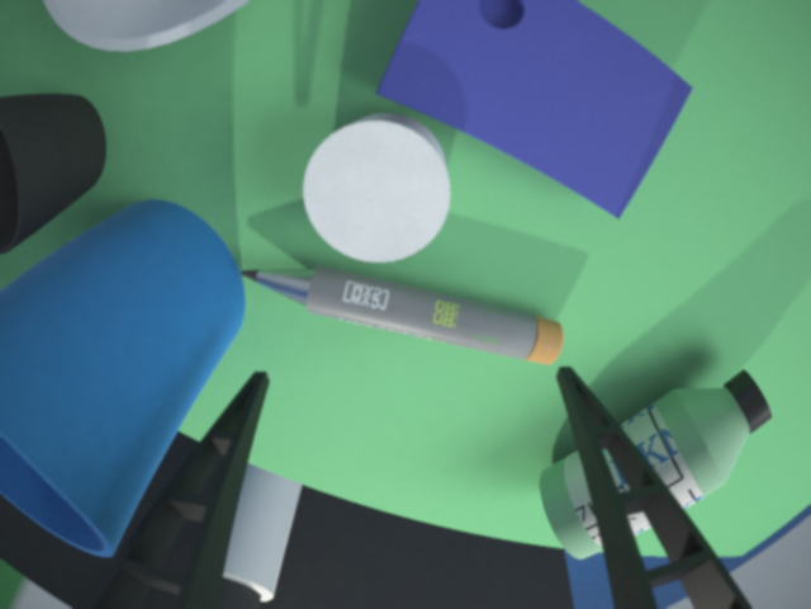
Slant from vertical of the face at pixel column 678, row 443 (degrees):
23°
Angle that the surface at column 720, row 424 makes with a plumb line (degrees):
26°
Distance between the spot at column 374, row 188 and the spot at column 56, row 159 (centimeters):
11 centimetres
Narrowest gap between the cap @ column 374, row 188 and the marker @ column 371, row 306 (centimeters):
2 centimetres
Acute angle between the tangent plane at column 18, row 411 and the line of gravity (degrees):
0°
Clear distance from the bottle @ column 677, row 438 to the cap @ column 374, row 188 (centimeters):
14 centimetres
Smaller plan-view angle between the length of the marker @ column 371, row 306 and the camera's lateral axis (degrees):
13°
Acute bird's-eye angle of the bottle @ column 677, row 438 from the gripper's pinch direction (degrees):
44°
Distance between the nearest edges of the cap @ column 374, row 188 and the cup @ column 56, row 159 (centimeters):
10 centimetres
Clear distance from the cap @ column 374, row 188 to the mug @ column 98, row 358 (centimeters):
5 centimetres
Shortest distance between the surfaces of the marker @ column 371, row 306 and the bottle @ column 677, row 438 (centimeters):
6 centimetres
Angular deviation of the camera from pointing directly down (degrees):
31°
